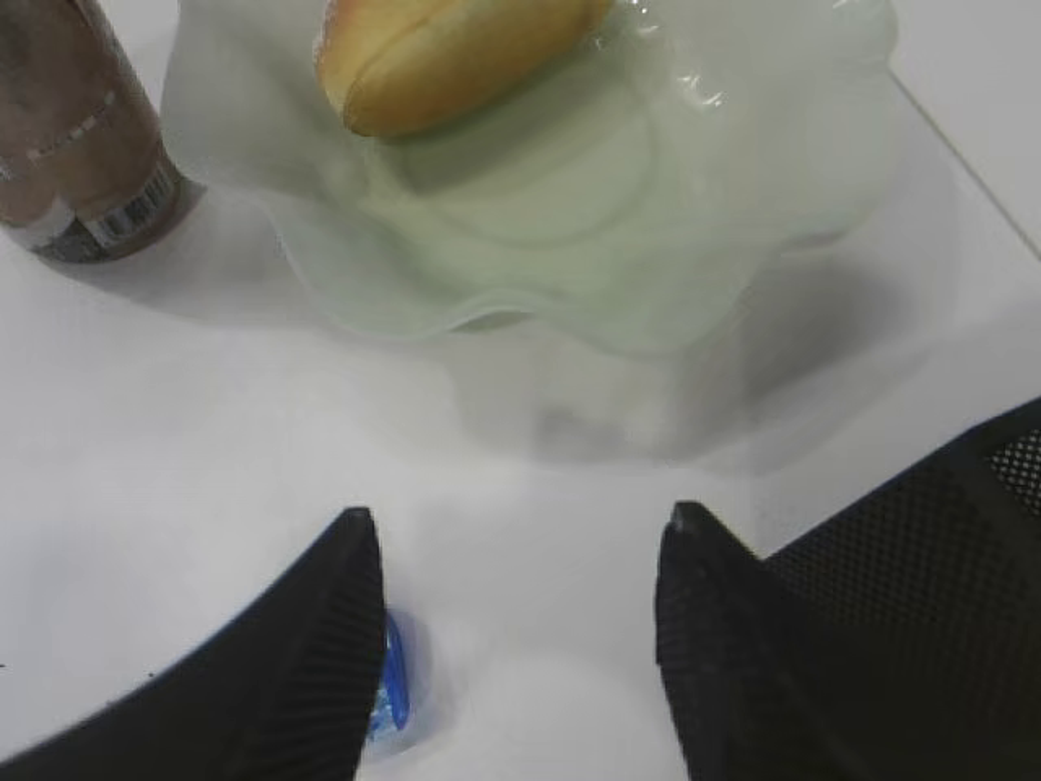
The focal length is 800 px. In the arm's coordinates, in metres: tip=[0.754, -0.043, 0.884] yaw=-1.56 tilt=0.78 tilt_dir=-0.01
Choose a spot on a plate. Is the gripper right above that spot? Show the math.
Plate: at (651, 244)
Spot straight below the gripper: (499, 584)
Gap right in the picture ≈ 0.050 m
Gap up in the picture ≈ 0.108 m
Picture right, in the arm's axes = (cos(yaw), sin(yaw)) = (cos(-1.56), sin(-1.56)) = (0.011, -1.000)
Picture up, in the arm's axes = (-sin(yaw), cos(yaw)) = (1.000, 0.011)
Move = gap right × picture right + gap up × picture up = 0.050 × (0.011, -1.000) + 0.108 × (1.000, 0.011) = (0.109, -0.049) m
Target = tip + move = (0.754, -0.043) + (0.109, -0.049) = (0.863, -0.092) m
Length of the move = √(0.109² + (-0.049)²) = 0.120 m
Lined up (within 0.02 m)? 0.120 ≥ 0.02, so no
